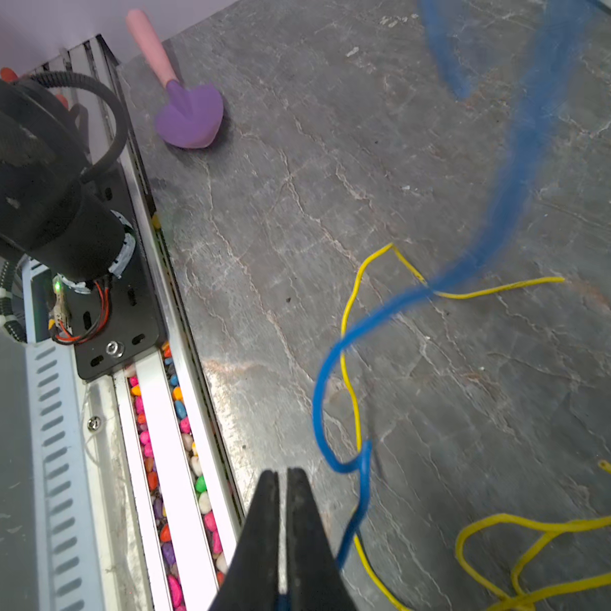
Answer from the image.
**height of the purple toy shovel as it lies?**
Approximately 1.1 inches

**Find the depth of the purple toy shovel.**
Approximately 13.3 inches

